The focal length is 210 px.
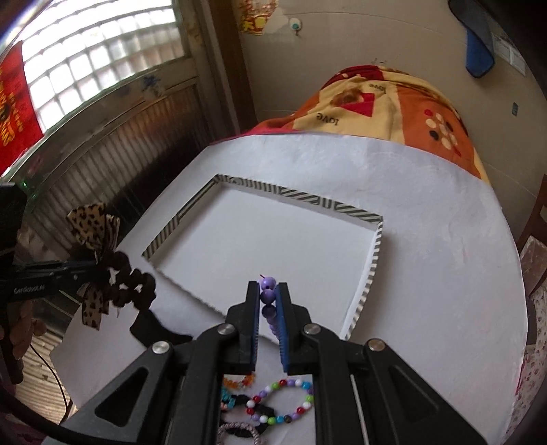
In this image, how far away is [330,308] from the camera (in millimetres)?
247

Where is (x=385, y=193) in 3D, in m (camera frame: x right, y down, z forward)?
(0.221, -0.074, 0.330)

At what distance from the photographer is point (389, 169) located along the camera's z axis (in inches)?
13.18

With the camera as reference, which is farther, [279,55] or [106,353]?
[279,55]

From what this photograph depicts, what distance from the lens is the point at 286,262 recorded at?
0.987ft

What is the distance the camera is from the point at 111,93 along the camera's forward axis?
31.1 centimetres

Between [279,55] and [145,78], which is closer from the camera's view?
[145,78]

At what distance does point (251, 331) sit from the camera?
79mm

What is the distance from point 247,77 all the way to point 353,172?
61.6cm

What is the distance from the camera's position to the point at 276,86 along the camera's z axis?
646mm

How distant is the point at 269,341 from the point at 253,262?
0.121 meters

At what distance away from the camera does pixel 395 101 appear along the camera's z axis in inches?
15.73

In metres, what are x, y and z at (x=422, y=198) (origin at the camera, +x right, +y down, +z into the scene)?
(0.296, -0.067, 0.305)

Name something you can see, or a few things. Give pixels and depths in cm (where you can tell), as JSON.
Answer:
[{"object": "purple bead bracelet", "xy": [267, 294]}, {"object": "multicoloured bead bracelet", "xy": [280, 401]}, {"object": "white-covered table", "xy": [427, 223], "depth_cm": 29.1}]

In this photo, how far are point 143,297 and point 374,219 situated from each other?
0.322 meters

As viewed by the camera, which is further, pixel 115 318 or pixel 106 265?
pixel 115 318

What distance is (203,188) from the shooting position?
0.393m

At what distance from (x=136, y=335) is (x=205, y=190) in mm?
293
